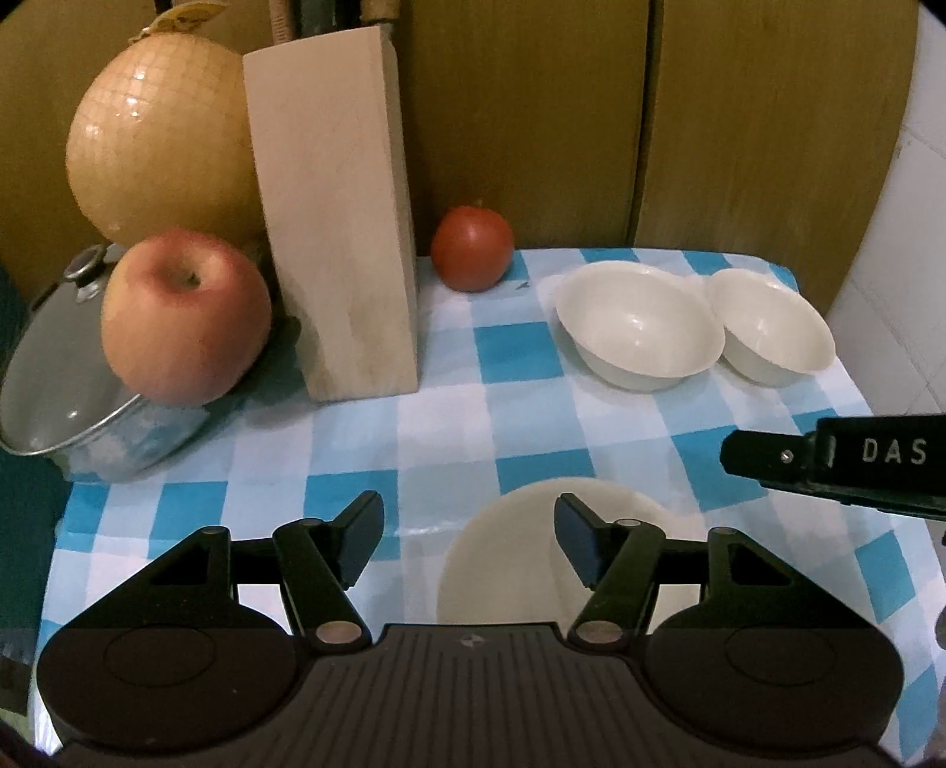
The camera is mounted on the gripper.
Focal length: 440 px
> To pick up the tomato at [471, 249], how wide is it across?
About 63 mm
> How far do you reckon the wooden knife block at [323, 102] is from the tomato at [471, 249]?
About 166 mm
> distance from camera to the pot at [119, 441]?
About 192 mm
